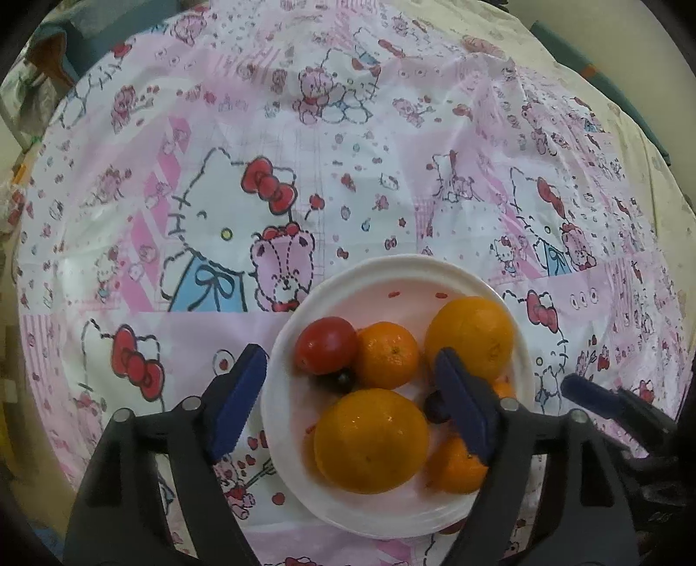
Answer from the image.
The camera is separated from the spot at [520, 327] by 18.2 centimetres.
From the lens, the spot at [252, 434] is about 13.5 centimetres away.
From the viewpoint of this photo, the spot at [436, 171] is 21.2 centimetres away.
The distance from the camera to the spot at [565, 348] comes out to 18.9 centimetres.
The camera sees the spot at [485, 162] at a depth of 25.9 centimetres.
The spot at [195, 246] lies at roughly 16.0 centimetres from the camera.
